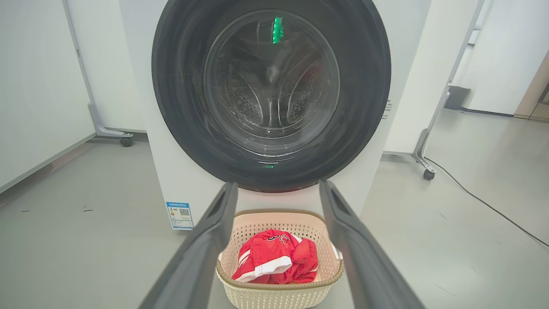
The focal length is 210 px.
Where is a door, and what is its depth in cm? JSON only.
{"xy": [368, 85], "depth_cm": 43.2}
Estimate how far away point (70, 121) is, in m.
0.91
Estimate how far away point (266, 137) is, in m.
0.55
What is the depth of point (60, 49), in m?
0.82
